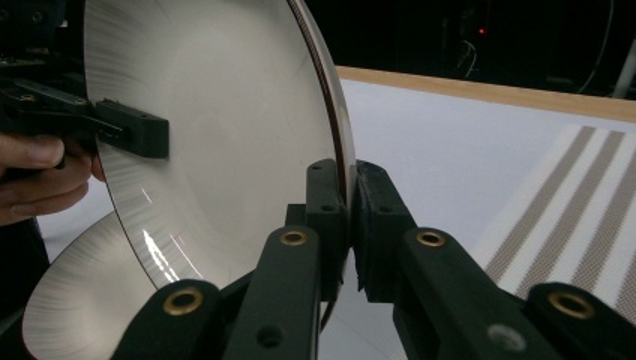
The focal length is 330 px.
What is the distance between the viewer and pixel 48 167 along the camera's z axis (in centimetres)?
18.7

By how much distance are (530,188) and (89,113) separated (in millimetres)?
332

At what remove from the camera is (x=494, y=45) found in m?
1.61

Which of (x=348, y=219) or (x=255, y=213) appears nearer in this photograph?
(x=348, y=219)

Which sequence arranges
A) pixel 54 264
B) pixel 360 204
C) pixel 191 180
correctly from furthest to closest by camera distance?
1. pixel 54 264
2. pixel 191 180
3. pixel 360 204

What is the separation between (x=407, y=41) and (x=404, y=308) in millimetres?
1575

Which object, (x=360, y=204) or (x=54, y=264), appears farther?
(x=54, y=264)

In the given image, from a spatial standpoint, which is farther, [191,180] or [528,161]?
[528,161]

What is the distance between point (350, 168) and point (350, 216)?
0.01 metres

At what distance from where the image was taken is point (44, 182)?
8.52 inches

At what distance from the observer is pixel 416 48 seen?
4.848 feet

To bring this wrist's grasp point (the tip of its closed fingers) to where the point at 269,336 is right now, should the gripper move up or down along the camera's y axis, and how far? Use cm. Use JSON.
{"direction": "down", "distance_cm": 1.7}

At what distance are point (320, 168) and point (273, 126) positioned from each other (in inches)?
1.92

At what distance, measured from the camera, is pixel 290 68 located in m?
0.12

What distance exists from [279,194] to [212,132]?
5.5 cm

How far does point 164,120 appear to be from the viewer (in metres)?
0.18

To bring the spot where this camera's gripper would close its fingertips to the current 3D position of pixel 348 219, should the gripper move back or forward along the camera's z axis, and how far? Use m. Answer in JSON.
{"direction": "back", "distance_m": 0.024}

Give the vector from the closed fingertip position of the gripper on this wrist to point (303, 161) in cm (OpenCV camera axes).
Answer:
(-1.4, -1.4, 1.7)

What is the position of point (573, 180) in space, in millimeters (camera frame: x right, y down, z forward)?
(221, 1, 279)

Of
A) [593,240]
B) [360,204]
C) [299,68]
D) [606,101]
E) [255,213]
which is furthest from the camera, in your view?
[606,101]

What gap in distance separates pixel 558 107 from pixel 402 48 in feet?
3.89

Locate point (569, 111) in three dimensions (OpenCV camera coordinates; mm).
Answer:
(300, -81, 385)

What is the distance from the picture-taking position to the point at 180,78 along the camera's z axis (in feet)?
0.56

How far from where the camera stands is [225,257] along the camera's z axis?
172 millimetres

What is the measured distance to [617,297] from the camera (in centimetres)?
19.5

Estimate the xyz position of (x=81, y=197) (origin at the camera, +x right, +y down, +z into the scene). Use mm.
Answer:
(-182, 14, 250)

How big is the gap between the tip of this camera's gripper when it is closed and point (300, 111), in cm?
3.8
